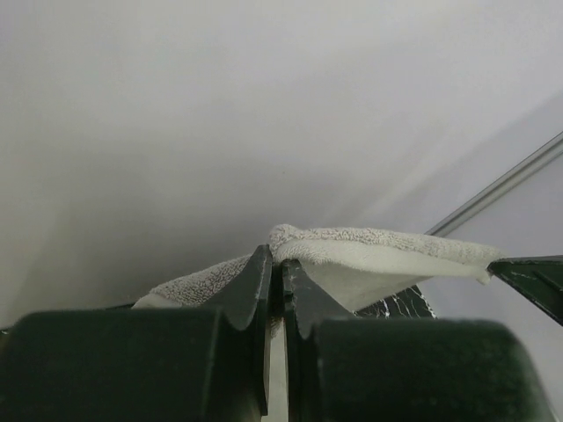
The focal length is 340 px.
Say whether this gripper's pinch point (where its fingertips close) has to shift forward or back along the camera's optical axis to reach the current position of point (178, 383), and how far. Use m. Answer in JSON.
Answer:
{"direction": "back", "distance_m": 0.113}

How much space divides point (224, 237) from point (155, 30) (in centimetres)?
29.0

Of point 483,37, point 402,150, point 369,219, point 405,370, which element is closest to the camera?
point 405,370

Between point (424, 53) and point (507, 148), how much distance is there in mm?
405

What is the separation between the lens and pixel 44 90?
192 millimetres

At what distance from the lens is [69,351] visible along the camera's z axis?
1.27 inches

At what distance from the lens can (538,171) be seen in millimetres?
711

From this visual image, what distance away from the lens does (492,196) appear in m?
0.77

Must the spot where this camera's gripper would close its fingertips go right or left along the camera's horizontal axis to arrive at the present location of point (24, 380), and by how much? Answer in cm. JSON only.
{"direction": "left", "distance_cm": 2.2}

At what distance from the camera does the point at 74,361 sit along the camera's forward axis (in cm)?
3.2

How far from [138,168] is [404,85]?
0.832ft

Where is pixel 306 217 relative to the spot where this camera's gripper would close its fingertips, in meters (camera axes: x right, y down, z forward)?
(0.036, -0.014, 0.349)

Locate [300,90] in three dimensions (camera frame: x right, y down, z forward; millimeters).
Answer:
(14, -99, 276)

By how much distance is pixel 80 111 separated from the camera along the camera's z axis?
21.2 cm

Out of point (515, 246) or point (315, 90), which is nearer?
point (315, 90)

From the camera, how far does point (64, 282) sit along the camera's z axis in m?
0.38

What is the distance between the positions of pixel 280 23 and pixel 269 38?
11 mm

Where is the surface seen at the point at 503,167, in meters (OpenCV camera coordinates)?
(0.448, -0.095, 0.690)

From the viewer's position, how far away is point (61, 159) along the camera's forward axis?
9.30 inches

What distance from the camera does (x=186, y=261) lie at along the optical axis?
18.10 inches

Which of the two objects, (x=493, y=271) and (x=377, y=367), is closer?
(x=377, y=367)

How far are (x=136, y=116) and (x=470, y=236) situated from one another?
823 millimetres

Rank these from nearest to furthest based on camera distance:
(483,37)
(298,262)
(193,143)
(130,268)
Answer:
1. (298,262)
2. (193,143)
3. (483,37)
4. (130,268)

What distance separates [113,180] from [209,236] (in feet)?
0.55

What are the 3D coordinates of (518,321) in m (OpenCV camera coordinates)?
(0.526, 0.239, 0.756)

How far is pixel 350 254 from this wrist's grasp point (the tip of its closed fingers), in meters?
0.05

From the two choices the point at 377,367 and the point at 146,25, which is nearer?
the point at 377,367
